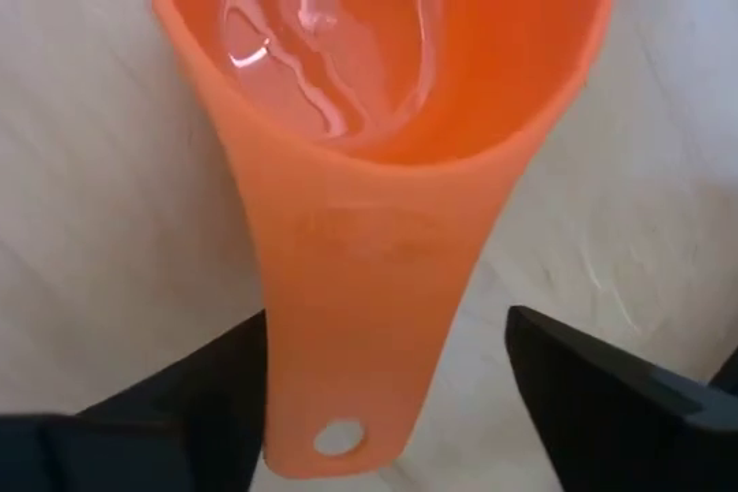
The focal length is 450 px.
Question: to point at the orange cup how must the gripper move in left right and up down
Answer: About 0.3 inches to the left and 1.4 inches up.

